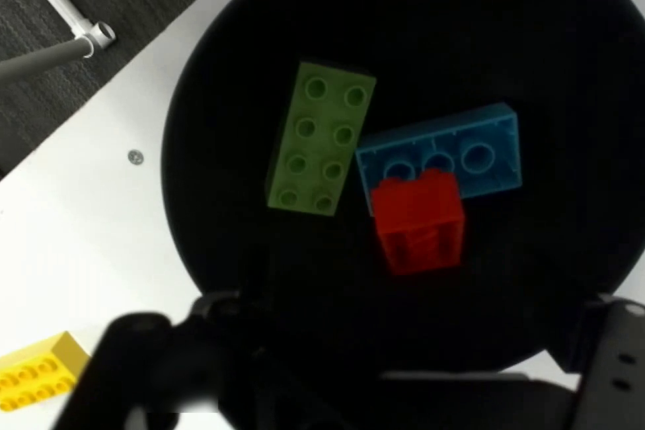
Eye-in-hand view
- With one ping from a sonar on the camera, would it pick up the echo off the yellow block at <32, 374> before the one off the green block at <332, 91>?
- No
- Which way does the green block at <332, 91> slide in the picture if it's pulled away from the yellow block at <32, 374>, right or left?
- Right
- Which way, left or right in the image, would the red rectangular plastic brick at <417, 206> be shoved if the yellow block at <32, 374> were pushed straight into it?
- Right
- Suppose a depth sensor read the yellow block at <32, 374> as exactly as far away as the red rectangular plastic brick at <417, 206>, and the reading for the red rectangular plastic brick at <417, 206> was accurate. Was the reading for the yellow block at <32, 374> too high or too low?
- Too low
